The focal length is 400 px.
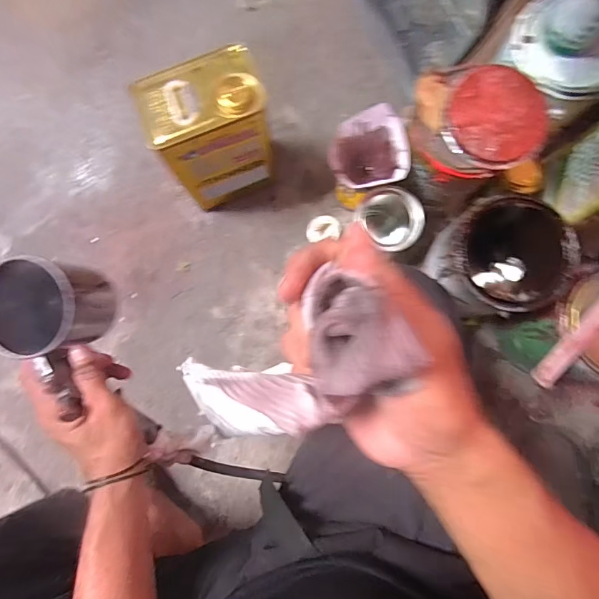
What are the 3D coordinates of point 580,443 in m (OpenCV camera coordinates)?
(0.507, 0.260, 0.722)

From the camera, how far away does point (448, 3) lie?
2.418 feet

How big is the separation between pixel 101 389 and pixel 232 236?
1.435 ft

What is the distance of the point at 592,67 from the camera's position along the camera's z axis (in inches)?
21.48

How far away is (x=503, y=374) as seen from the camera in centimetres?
73.8

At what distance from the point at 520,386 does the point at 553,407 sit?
3.21 inches

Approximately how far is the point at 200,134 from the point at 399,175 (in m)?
0.289

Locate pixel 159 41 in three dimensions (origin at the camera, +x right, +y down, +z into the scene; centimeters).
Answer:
(-26.1, -48.0, 74.3)

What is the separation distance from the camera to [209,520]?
28.28 inches

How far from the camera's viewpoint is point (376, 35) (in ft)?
2.402

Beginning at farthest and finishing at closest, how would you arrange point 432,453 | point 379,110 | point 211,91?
point 379,110
point 211,91
point 432,453

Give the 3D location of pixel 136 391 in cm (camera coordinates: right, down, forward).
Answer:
(-29.6, 16.7, 72.7)

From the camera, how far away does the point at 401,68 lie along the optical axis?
0.730 meters

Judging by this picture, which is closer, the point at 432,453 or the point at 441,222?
the point at 432,453

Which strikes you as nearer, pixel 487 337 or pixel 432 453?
pixel 432 453

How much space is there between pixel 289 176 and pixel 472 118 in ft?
1.102

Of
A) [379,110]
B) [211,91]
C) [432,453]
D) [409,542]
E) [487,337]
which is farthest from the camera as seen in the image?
[487,337]

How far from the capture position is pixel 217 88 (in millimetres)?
519

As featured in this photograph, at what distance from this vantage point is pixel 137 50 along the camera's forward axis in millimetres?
744

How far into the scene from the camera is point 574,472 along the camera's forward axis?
2.371 ft

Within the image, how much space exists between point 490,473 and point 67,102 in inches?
35.32

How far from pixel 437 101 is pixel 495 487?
1.656 ft
